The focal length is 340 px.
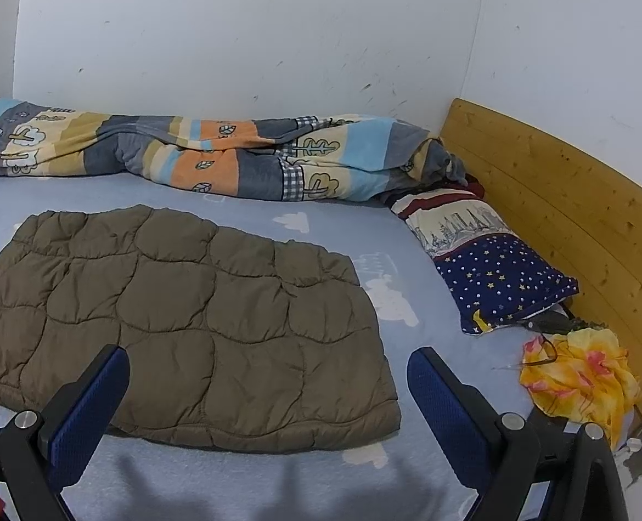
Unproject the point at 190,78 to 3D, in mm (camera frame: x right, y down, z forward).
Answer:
(-465, -680, 1054)

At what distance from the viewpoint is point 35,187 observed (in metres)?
0.614

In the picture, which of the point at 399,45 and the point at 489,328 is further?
the point at 399,45

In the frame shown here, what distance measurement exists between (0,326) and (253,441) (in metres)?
0.300

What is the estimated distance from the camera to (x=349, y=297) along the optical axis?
1.481 feet

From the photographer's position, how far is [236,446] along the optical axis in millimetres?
281

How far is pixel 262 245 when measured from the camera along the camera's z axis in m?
0.444

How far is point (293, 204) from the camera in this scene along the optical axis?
87.5cm

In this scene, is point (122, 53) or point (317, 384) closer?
point (317, 384)

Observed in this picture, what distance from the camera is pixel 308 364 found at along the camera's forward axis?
34.5 cm

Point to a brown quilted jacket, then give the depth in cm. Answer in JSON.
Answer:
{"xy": [187, 316], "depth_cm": 31.8}

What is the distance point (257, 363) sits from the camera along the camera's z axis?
12.55 inches

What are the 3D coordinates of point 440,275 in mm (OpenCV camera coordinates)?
(283, 36, 762)

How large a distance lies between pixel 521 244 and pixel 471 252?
16.6 cm

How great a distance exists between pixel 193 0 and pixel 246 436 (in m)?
1.308

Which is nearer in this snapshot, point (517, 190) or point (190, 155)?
point (190, 155)

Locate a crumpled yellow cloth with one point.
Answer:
[582, 377]

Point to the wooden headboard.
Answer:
[576, 211]

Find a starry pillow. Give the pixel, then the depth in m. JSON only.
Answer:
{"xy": [500, 278], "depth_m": 0.665}

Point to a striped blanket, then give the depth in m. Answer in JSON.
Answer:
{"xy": [187, 156], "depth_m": 0.789}

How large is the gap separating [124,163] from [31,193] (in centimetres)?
27.2

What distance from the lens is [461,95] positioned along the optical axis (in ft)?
4.237
